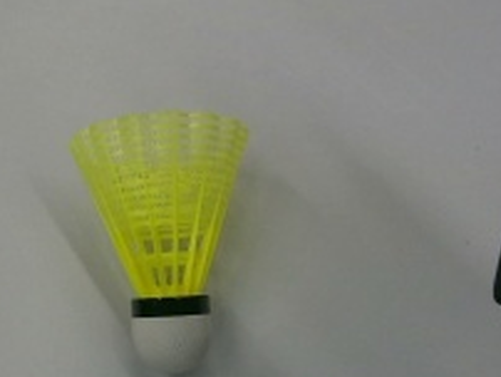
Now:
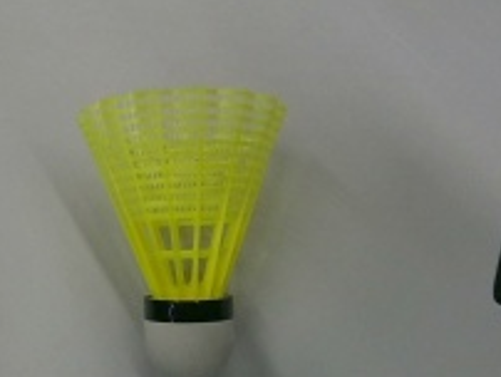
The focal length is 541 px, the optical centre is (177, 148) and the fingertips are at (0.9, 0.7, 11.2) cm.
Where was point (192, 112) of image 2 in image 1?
[167, 133]
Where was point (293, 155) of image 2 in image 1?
[259, 174]
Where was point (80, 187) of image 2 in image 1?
[71, 209]
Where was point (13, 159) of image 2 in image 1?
[9, 185]
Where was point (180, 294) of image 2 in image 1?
[162, 292]
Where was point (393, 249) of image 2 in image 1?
[352, 252]
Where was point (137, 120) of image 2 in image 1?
[120, 141]
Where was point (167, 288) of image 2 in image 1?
[150, 288]
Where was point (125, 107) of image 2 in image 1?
[110, 131]
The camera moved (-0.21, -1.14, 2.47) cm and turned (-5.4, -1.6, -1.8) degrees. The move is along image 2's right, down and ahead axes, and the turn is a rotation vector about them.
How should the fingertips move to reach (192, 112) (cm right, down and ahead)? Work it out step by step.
Match in image 1: (167, 133)
Lens distortion: small
Without the rotation = (167, 133) rotated by (5.4, 1.6, 1.8) degrees = (183, 82)
Disparity in y = 82 - 112 = -30 px
Pixels from centre = 82 - 148 = -66 px
Depth = (focal length · move down - pixels from centre · move ahead) / disparity = (541 · (-1.14) - (-66) · 2.47) / (-30) = (-616.74 - (-163.02)) / (-30) = -453.72 / (-30) = 15.1 cm
Right of the camera = (x - centre x) · depth / focal length = (192 - 177) · 15.1 / 541 = 0.4 cm
Down from the camera = (y - centre y) · depth / focal length = (112 - 148) · 15.1 / 541 = -1.0 cm
From the fingertips = (right, down, depth) - fingertips = (0.4, -1.0, 15.1) - (0.9, 0.7, 11.2) = (-0.5, -1.7, 3.9) cm
Between the fingers? no
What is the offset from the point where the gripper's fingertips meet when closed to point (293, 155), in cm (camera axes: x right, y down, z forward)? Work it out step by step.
Match in image 1: (259, 174)
Lens distortion: small
Without the rotation = (259, 174) rotated by (5.4, 1.6, 1.8) degrees = (274, 126)
Disparity in y = 126 - 155 = -29 px
Pixels from centre = 126 - 148 = -22 px
Depth = (focal length · move down - pixels from centre · move ahead) / disparity = (541 · (-1.14) - (-22) · 2.47) / (-29) = (-616.74 - (-54.34)) / (-29) = -562.4 / (-29) = 19.4 cm
Right of the camera = (x - centre x) · depth / focal length = (293 - 177) · 19.4 / 541 = 4.2 cm
Down from the camera = (y - centre y) · depth / focal length = (155 - 148) · 19.4 / 541 = 0.3 cm
From the fingertips = (right, down, depth) - fingertips = (4.2, 0.3, 19.4) - (0.9, 0.7, 11.2) = (3.3, -0.4, 8.2) cm
Between the fingers? no
